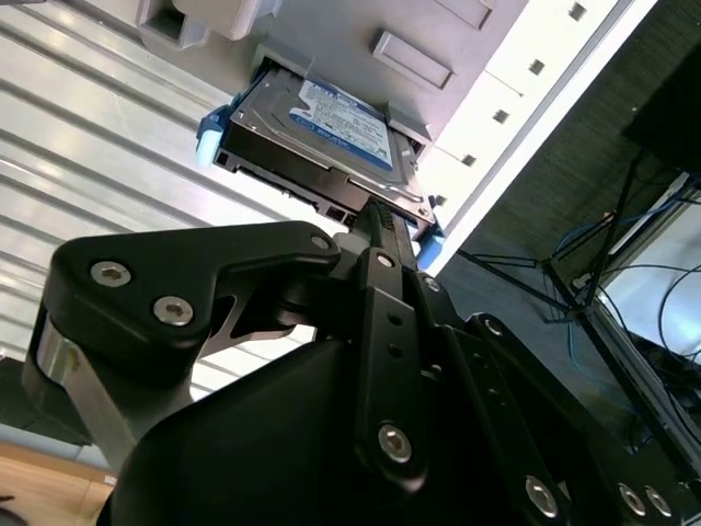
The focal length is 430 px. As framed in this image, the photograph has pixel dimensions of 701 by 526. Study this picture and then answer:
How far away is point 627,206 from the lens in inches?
49.27

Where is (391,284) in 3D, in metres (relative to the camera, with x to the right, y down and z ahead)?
(0.011, 0.006, 0.113)

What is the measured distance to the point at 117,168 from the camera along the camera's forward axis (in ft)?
1.141

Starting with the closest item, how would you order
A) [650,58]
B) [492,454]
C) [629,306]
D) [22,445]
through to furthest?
[492,454], [22,445], [650,58], [629,306]

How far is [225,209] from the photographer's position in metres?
0.367

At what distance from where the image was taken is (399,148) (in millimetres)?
259

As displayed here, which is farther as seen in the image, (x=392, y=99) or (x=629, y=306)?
(x=629, y=306)

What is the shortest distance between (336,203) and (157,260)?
12.0 cm

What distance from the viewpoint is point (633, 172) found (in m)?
1.173

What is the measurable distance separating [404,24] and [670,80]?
1.134m

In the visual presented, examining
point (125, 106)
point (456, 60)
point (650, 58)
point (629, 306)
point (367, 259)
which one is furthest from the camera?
point (629, 306)

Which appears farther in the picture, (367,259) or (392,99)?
(392,99)

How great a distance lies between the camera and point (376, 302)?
95 mm

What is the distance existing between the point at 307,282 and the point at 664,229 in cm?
135.8

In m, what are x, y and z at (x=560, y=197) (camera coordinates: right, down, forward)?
(0.616, -0.184, 1.259)

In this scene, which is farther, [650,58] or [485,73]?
[650,58]

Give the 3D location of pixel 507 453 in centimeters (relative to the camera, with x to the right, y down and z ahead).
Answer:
(2.6, 3.2, 7.1)

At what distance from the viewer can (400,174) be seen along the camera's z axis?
0.725 feet

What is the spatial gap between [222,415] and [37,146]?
373mm

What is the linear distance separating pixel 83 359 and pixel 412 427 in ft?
0.180

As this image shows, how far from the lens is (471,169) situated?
34.7cm

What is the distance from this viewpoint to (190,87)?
1.031ft
